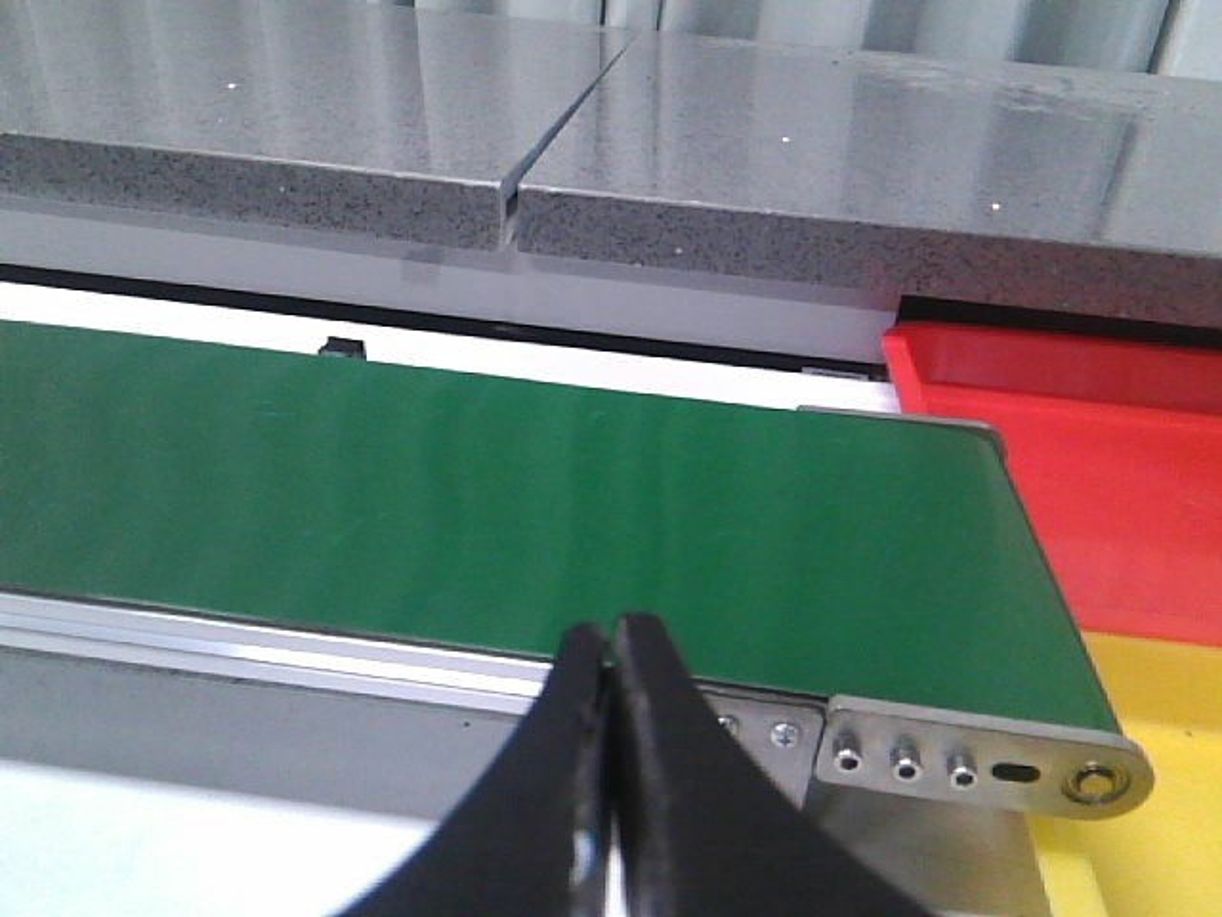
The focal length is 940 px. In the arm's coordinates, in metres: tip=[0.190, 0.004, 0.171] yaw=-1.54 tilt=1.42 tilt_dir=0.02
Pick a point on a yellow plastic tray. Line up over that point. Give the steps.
Yellow plastic tray: pixel (1148, 860)
Spot straight below the gripper: below the picture
Gap right in the picture ≈ 0.165 m
Gap up in the picture ≈ 0.101 m
Picture right, in the arm's axes = (cos(yaw), sin(yaw)) = (cos(-1.54), sin(-1.54)) = (0.031, -1.000)
Picture up, in the arm's axes = (-sin(yaw), cos(yaw)) = (1.000, 0.031)
Move = gap right × picture right + gap up × picture up = 0.165 × (0.031, -1.000) + 0.101 × (1.000, 0.031) = (0.106, -0.162) m
New position = tip + move = (0.190, 0.004) + (0.106, -0.162) = (0.296, -0.158) m
Distance to move = √(0.106² + (-0.162)²) = 0.194 m
Lined up to begin with (within 0.02 m)? 0.194 ≥ 0.02, so no
